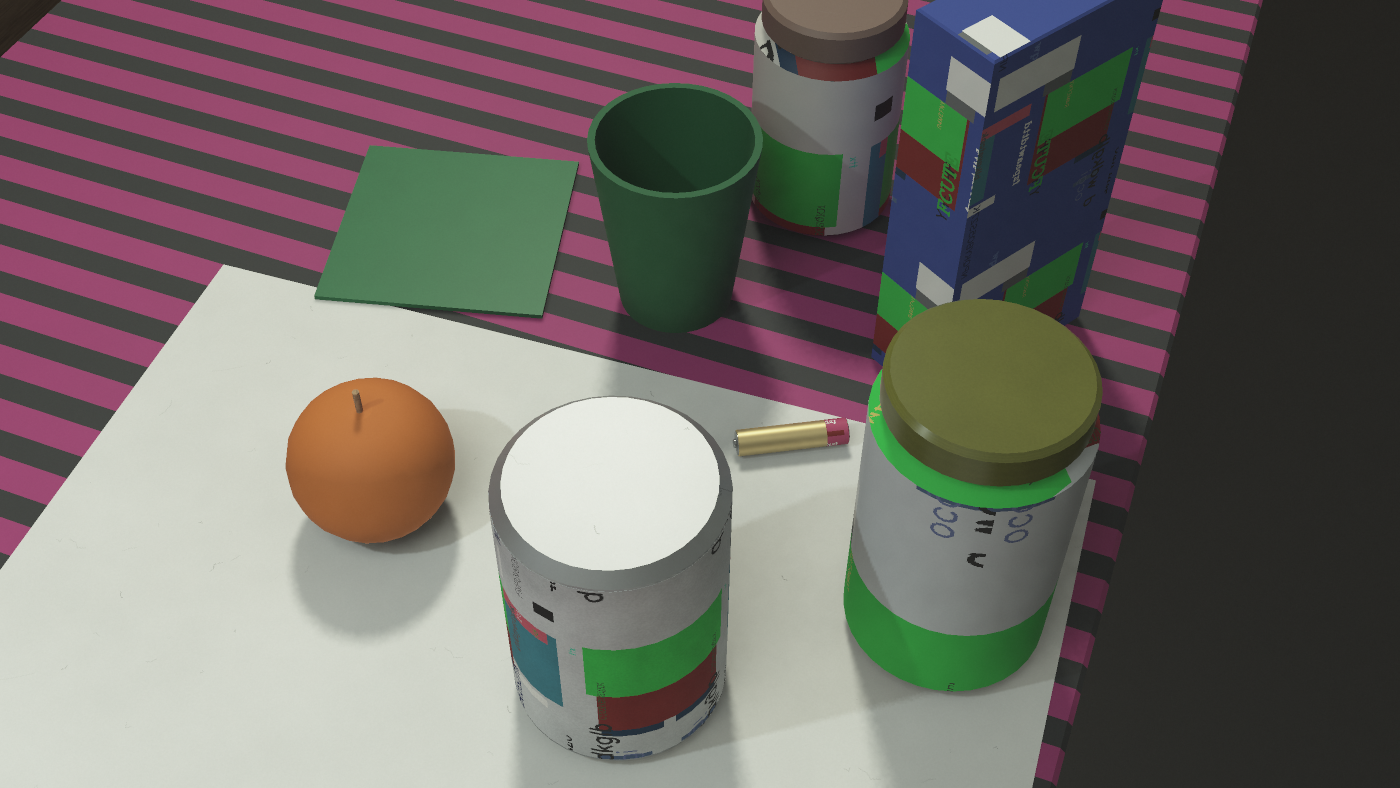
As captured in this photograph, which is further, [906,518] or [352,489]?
[352,489]

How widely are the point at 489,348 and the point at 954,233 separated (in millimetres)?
203

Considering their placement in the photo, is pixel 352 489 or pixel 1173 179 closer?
pixel 352 489

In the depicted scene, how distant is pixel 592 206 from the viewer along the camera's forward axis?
0.731m

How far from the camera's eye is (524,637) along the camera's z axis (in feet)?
1.679

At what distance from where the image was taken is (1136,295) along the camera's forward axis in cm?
69.7

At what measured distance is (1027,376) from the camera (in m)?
0.491

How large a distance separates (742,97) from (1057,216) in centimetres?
21.4

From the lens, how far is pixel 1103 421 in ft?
2.137

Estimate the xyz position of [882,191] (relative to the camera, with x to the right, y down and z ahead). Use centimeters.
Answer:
(7.9, -8.8, 71.0)

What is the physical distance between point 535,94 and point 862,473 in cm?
33.5

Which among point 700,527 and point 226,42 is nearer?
point 700,527

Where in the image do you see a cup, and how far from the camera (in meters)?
(675, 231), 0.626 meters

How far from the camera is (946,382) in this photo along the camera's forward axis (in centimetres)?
48.9

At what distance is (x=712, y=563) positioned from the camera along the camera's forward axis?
48.9 cm

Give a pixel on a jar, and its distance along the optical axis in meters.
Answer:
[828, 110], 0.659 meters

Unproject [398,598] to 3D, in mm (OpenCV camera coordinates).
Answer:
(-110, 74, 594)

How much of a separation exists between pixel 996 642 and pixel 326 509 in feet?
0.778

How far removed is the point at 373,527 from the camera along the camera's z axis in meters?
0.581
